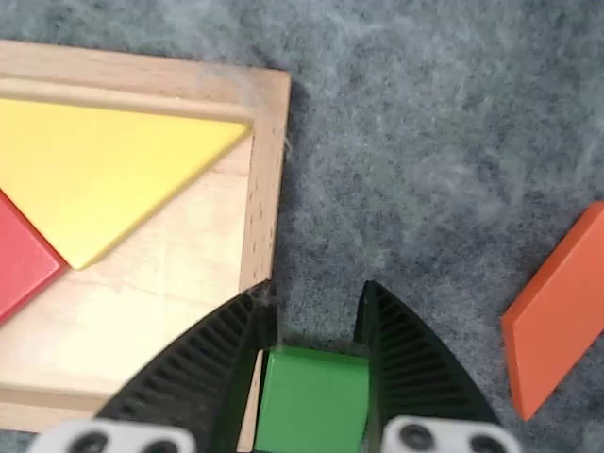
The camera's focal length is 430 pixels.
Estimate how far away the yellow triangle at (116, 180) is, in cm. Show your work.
Actual size ≈ 4.3 cm
Edge pixels: (110, 248), (124, 110)
Apparent size = sqrt((124 - 110)^2 + (248 - 110)^2) = 139 px
Distance from the camera = focal length * actual size / apparent size = 430 * 4.3 / 139 = 13.3 cm
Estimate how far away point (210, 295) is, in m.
0.143
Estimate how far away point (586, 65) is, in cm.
13.1
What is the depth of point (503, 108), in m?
0.134
